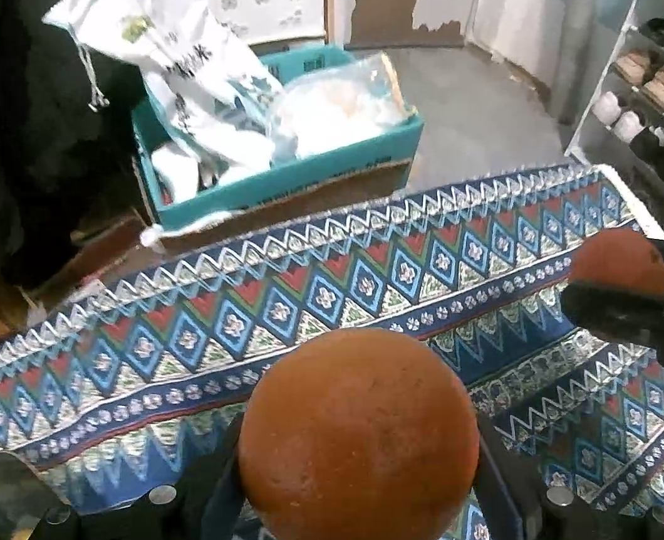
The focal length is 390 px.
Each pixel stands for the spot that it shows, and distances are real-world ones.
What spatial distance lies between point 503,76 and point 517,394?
62.36 inches

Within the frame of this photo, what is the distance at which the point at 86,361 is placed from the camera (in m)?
0.24

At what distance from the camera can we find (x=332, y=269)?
30.6 cm

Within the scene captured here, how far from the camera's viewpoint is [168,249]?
1.374ft

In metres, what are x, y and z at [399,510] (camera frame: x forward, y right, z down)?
(0.070, 0.014, 0.051)

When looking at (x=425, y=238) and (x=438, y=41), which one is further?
(x=438, y=41)

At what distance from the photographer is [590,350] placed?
283 mm

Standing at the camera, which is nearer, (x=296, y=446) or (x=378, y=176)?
(x=296, y=446)

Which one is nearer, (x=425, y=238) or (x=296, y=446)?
(x=296, y=446)

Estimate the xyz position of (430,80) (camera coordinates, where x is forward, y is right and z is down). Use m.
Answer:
(1.297, 0.352, -0.725)

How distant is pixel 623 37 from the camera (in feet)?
2.25

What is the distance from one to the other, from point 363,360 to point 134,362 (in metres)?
0.22

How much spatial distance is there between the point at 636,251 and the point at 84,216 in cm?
82.7

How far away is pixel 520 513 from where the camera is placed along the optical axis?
62 mm

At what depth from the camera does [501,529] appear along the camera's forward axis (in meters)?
0.07

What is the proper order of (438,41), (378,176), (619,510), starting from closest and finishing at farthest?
1. (619,510)
2. (378,176)
3. (438,41)

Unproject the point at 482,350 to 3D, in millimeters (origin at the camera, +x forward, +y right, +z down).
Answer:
(286, 120, 62)

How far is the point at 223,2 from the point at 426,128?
76.1 cm

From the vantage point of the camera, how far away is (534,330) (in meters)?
0.30

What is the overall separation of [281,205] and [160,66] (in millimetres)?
222

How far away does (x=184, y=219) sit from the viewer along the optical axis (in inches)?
15.60

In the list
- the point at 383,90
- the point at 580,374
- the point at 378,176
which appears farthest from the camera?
the point at 378,176

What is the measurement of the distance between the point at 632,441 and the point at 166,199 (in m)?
0.55
